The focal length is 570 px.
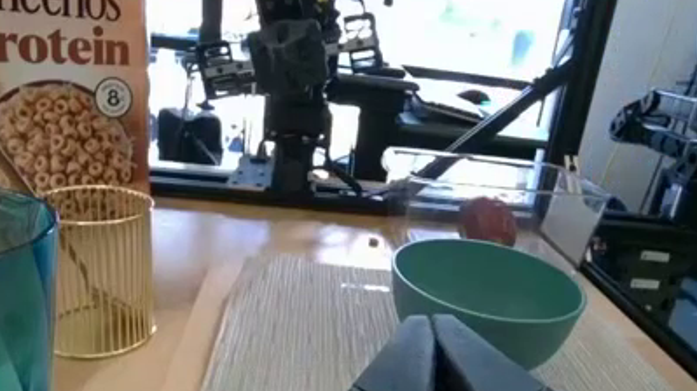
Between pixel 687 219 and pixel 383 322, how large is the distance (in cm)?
62.4

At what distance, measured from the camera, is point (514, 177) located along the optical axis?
2.656 ft

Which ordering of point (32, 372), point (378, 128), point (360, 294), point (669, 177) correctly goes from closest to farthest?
point (32, 372) → point (360, 294) → point (669, 177) → point (378, 128)

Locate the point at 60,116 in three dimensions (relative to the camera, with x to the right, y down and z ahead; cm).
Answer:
(-28.4, -7.7, 57.6)

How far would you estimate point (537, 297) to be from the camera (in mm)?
476

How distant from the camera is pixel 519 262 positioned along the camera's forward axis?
500 millimetres

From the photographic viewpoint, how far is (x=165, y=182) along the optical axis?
0.760 meters

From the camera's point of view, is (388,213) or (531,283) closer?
(531,283)

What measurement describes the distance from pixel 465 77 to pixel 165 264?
3.480 metres

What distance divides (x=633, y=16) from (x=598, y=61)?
10.433 ft

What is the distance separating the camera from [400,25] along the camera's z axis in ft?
12.148

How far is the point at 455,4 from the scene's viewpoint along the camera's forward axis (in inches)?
144.64

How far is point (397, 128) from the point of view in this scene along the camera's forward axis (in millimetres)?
1162

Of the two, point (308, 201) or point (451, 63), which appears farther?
point (451, 63)

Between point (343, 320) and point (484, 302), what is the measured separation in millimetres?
130

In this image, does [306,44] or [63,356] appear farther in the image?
[306,44]

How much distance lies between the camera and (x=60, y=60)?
1.837 ft

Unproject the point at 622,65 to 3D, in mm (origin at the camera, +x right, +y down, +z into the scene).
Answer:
(1723, -814, 3527)

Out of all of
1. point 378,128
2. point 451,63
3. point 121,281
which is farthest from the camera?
point 451,63

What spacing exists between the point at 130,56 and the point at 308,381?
382 mm

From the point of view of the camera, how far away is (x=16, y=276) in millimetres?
198

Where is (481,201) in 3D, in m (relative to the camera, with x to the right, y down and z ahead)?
(0.161, 0.008, 0.679)

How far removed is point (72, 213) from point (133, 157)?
0.215 m
